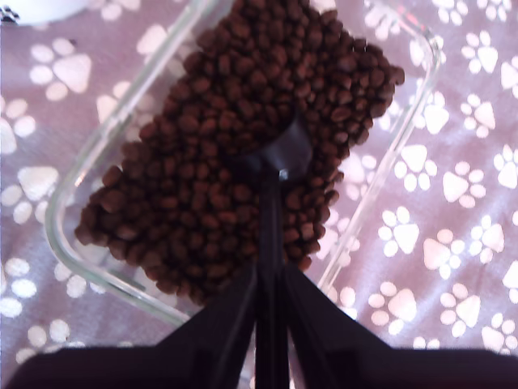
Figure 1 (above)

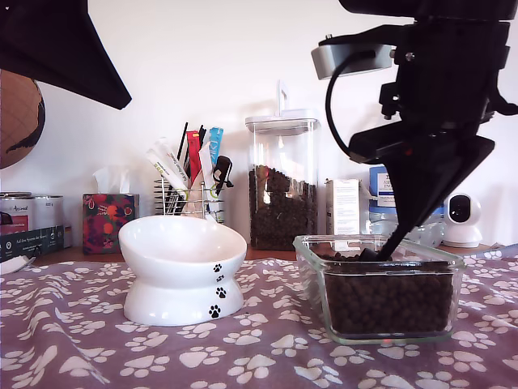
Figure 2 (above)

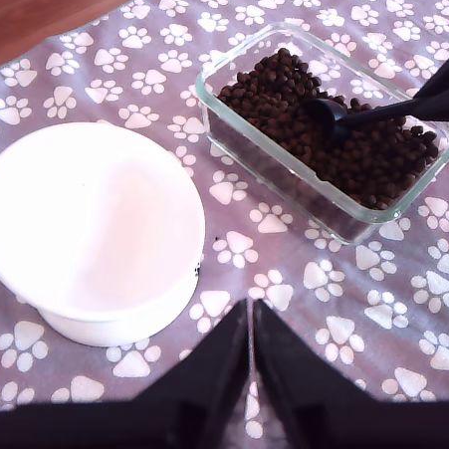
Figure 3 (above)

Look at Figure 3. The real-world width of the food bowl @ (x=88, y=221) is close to 14.9 cm.
